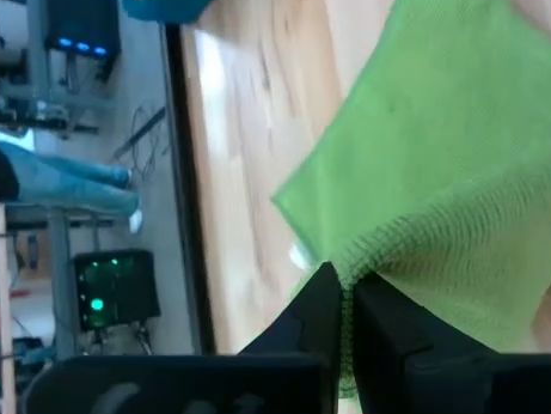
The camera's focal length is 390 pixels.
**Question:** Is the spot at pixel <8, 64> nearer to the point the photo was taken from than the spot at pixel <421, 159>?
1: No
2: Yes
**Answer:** 1

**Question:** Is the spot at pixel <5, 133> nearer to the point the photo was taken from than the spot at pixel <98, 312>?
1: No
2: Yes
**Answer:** 1

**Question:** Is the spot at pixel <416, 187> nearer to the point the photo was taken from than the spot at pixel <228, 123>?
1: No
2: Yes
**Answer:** 2

